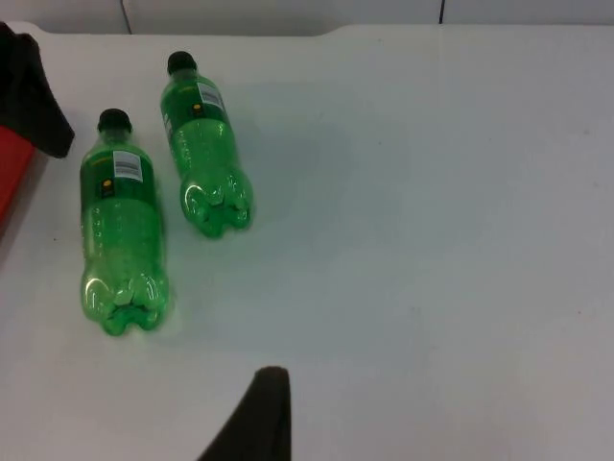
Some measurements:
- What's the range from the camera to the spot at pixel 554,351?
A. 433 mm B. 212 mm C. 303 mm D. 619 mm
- A. 433 mm
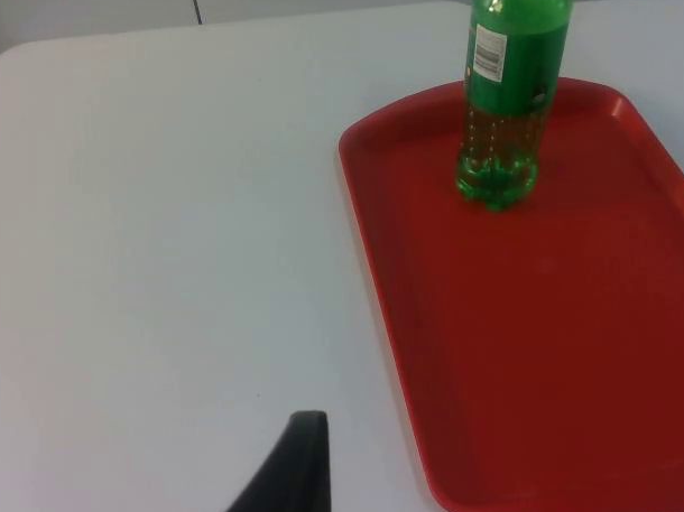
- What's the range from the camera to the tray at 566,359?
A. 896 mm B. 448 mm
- B. 448 mm
